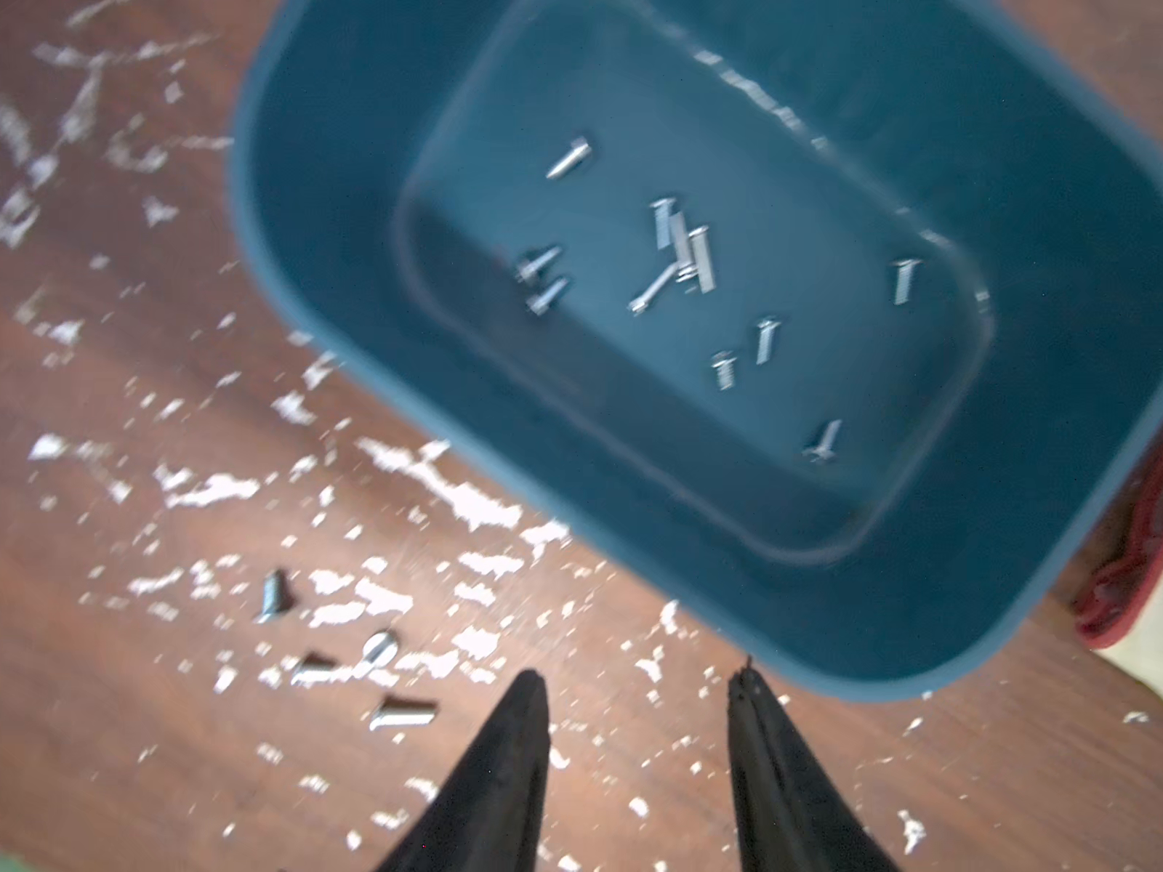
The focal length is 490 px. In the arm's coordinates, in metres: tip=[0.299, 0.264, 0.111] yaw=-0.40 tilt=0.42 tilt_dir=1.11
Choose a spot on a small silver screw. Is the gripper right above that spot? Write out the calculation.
Small silver screw: pixel (724, 361)
Spot straight below the gripper: (629, 545)
Offset right in the picture ≈ 0.037 m
Offset up in the picture ≈ 0.069 m
Picture right, in the arm's axes = (cos(yaw), sin(yaw)) = (cos(-0.40), sin(-0.40)) = (0.921, -0.389)
Picture up, in the arm's axes = (-sin(yaw), cos(yaw)) = (0.389, 0.921)
Move = offset right × picture right + offset up × picture up = 0.037 × (0.921, -0.389) + 0.069 × (0.389, 0.921) = (0.061, 0.049) m
New position = tip + move = (0.299, 0.264) + (0.061, 0.049) = (0.360, 0.313) m
Distance to move = √(0.061² + 0.049²) = 0.078 m
Lined up (within 0.02 m)? 0.078 ≥ 0.02, so no
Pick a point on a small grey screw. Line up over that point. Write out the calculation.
Small grey screw: pixel (539, 301)
Spot straight below the gripper: (629, 545)
Offset right in the picture ≈ -0.035 m
Offset up in the picture ≈ 0.090 m
Picture right, in the arm's axes = (cos(yaw), sin(yaw)) = (cos(-0.40), sin(-0.40)) = (0.921, -0.389)
Picture up, in the arm's axes = (-sin(yaw), cos(yaw)) = (0.389, 0.921)
Move = offset right × picture right + offset up × picture up = -0.035 × (0.921, -0.389) + 0.090 × (0.389, 0.921) = (0.003, 0.097) m
New position = tip + move = (0.299, 0.264) + (0.003, 0.097) = (0.302, 0.361) m
Distance to move = √(0.003² + 0.097²) = 0.097 m
Lined up already (within 0.02 m)? 0.097 ≥ 0.02, so no
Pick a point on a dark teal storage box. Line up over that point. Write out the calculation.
Dark teal storage box: pixel (864, 134)
Spot straight below the gripper: (629, 545)
Offset right in the picture ≈ 0.084 m
Offset up in the picture ≈ 0.144 m
Picture right, in the arm's axes = (cos(yaw), sin(yaw)) = (cos(-0.40), sin(-0.40)) = (0.921, -0.389)
Picture up, in the arm's axes = (-sin(yaw), cos(yaw)) = (0.389, 0.921)
Move = offset right × picture right + offset up × picture up = 0.084 × (0.921, -0.389) + 0.144 × (0.389, 0.921) = (0.133, 0.100) m
New position = tip + move = (0.299, 0.264) + (0.133, 0.100) = (0.432, 0.364) m
Distance to move = √(0.133² + 0.100²) = 0.166 m
Lined up already (within 0.02 m)? 0.166 ≥ 0.02, so no
